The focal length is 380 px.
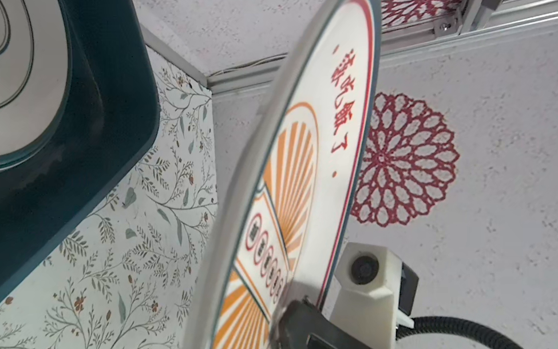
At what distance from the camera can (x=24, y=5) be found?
24.9 centimetres

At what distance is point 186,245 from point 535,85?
0.557 metres

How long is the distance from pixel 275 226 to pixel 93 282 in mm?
280

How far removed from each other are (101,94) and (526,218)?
2.028 feet

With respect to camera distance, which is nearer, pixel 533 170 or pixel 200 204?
pixel 200 204

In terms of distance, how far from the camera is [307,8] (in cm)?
58.9

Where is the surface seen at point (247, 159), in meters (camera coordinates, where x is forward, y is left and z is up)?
(0.084, 0.008, 0.003)

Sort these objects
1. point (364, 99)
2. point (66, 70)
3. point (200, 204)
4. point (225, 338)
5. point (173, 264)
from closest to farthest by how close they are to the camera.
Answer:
point (225, 338), point (364, 99), point (66, 70), point (173, 264), point (200, 204)

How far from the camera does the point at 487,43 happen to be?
690mm

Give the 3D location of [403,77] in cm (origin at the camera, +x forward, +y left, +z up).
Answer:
(71.5, -19.3, 15.2)

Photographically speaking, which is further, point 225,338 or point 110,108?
point 110,108

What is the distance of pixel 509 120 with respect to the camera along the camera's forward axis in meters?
0.678

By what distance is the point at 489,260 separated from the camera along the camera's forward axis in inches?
26.24

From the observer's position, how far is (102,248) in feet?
1.203

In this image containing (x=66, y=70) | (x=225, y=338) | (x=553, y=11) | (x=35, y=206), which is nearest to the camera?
(x=225, y=338)

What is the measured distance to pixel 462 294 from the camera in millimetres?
670

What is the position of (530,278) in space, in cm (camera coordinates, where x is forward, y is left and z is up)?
(65.5, -34.2, -14.0)

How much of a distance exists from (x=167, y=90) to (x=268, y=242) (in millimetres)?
451

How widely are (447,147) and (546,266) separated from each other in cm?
19.9

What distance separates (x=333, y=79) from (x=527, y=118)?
607 mm

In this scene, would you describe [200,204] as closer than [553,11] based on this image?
Yes

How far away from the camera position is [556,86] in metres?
0.670

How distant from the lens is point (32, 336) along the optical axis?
0.271 m
